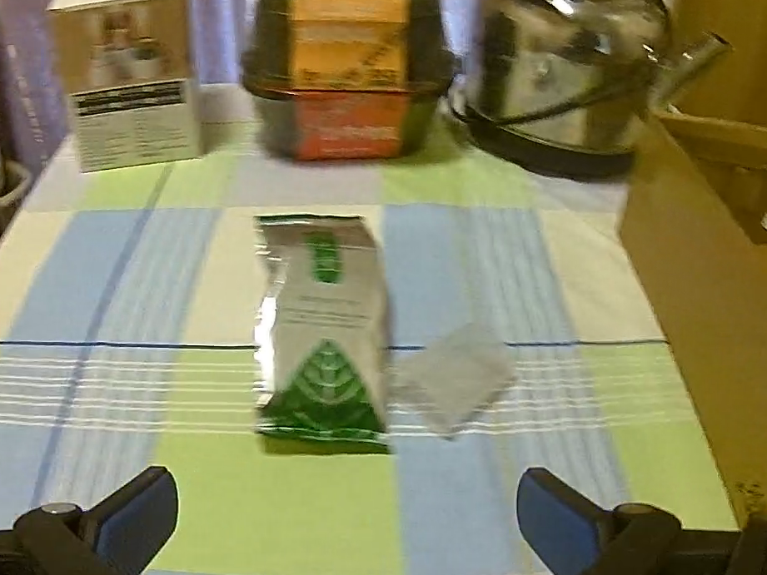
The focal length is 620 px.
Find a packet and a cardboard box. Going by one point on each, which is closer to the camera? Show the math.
Packet: at (321, 333), depth ≈ 38.5 cm
Cardboard box: at (122, 29), depth ≈ 49.7 cm
Depths: 38.5 < 49.7
Closer: packet
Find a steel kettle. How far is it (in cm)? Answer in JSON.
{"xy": [570, 62], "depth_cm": 53.3}
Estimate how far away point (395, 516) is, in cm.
34.0
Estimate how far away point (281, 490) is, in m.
0.351
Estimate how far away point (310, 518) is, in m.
0.339
